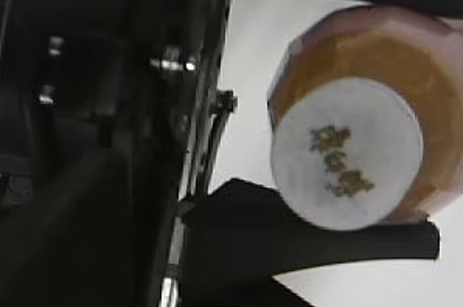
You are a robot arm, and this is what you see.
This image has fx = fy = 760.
For my lab report, what is the width of the white cap at <350, 141>? 1.2 in.
depth from camera for the white cap at <350, 141> 6.0 in.
